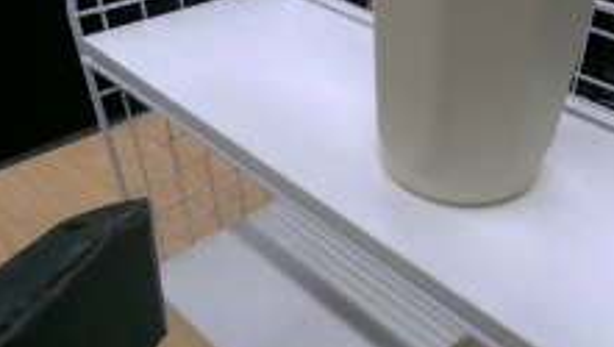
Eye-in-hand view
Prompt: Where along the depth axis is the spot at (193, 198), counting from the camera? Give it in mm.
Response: about 549 millimetres

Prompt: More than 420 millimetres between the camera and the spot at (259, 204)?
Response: yes

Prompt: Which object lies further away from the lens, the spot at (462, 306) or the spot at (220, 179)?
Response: the spot at (220, 179)

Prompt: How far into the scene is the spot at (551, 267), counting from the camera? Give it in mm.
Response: about 198 millimetres

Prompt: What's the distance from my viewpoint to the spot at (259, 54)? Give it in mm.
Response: about 337 millimetres

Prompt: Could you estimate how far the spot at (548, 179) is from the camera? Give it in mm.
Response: about 238 millimetres

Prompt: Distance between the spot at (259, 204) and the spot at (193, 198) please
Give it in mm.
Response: about 59 millimetres

